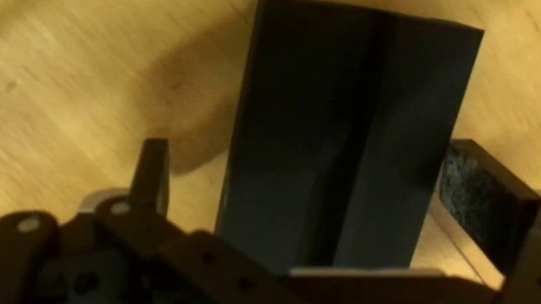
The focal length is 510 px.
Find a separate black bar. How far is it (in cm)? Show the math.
Pixel: (356, 80)
Edge pixels: (236, 122), (440, 163)
Span in pixels = sqrt((440 - 236)**2 + (163 - 122)**2) = 208 px
Actual span ~ 6.4 cm
Depth = focal length * actual span / span in pixels = 510 * 6.4 / 208 = 15.7 cm
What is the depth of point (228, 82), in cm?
16.2
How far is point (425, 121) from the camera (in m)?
0.15
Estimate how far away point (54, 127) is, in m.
0.17
